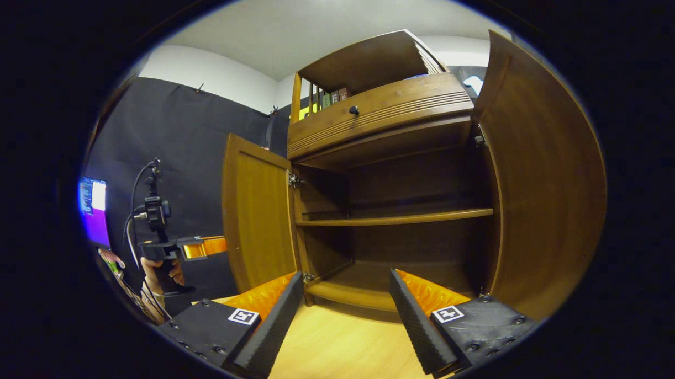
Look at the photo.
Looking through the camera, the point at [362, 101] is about 42.1 cm away.
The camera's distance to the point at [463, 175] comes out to 51.4 cm.
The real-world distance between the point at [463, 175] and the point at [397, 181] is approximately 26.1 cm.
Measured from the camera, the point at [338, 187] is 73.4 cm away.
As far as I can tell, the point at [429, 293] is 8.7 cm from the camera.
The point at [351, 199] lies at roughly 76.5 cm from the camera.
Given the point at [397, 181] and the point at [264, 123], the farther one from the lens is the point at [264, 123].
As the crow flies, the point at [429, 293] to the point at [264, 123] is 156.3 cm.
